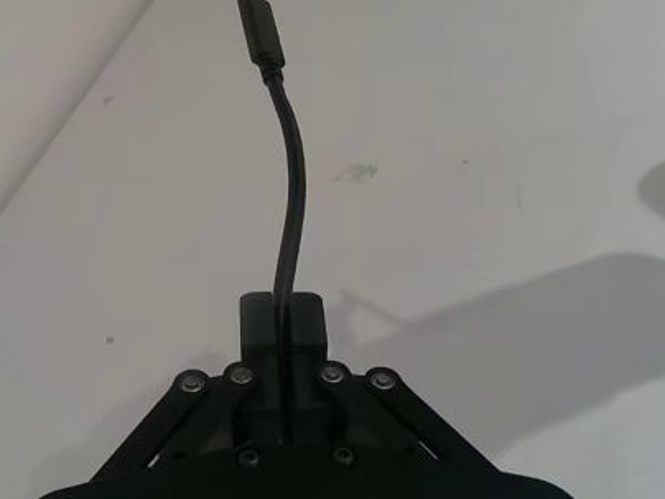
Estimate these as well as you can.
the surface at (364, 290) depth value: 354 mm
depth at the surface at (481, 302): 330 mm
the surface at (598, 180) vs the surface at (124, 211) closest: The surface at (598, 180)
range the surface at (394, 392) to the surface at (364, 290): 207 mm
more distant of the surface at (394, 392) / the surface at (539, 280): The surface at (539, 280)
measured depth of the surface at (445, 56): 481 mm
